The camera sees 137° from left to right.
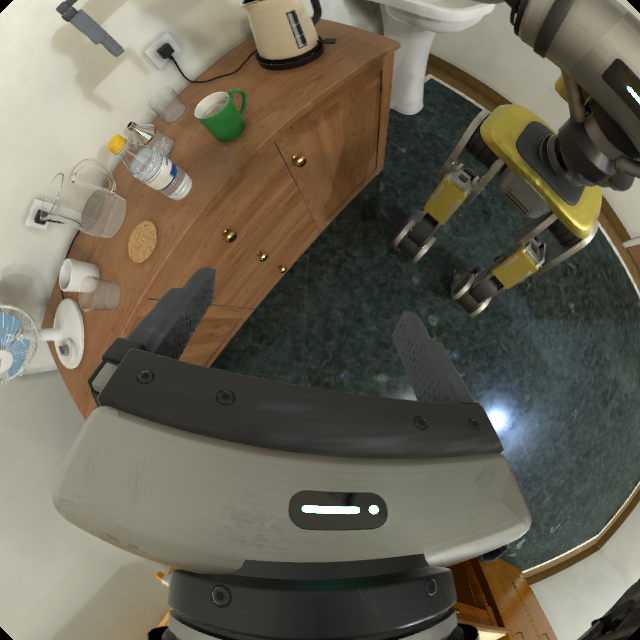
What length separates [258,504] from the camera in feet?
0.12

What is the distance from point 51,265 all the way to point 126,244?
15.69 inches

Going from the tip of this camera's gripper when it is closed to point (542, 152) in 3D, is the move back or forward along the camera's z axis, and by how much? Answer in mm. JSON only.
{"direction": "forward", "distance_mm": 126}

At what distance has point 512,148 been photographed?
30.7 cm

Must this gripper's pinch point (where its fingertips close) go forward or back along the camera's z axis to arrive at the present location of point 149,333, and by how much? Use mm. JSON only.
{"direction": "back", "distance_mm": 71}

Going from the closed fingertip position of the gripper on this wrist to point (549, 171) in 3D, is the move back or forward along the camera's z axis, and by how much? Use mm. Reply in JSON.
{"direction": "forward", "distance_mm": 137}

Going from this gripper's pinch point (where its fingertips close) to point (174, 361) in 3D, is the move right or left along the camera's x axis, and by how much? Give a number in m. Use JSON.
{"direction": "left", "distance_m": 0.031}

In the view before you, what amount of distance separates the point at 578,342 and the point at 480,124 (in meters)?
1.45

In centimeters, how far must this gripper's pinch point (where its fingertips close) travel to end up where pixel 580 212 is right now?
52.5

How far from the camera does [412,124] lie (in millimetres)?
1167

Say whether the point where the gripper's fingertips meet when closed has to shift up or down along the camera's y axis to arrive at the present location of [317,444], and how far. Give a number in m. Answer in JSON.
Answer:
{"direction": "down", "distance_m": 0.036}

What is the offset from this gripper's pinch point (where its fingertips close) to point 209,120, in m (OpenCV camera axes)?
(-0.207, -0.374, 0.230)

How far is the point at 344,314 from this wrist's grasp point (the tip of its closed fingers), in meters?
1.09

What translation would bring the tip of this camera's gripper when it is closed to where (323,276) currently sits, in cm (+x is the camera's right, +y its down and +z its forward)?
(2.2, -19.5, 109.3)

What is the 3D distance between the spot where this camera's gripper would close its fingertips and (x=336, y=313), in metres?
1.09

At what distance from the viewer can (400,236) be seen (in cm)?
71.1

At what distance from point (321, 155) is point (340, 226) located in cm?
55.4

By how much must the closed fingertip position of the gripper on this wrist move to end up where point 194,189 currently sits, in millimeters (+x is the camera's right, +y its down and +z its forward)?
(-261, -269, 326)

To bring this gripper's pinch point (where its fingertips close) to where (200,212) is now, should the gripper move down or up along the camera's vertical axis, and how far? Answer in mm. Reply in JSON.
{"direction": "up", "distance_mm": 210}

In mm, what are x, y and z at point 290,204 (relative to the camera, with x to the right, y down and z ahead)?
(-91, -356, 769)
